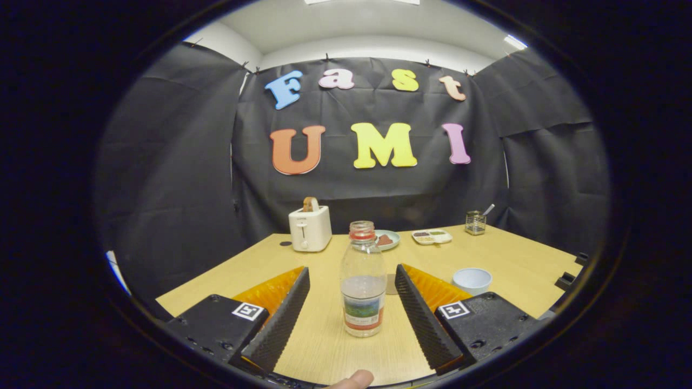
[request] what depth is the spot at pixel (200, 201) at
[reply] 62.4 cm
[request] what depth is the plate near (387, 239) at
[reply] 64.0 cm
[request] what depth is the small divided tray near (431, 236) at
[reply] 65.2 cm
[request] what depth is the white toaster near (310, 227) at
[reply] 58.3 cm
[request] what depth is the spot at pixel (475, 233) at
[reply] 62.3 cm
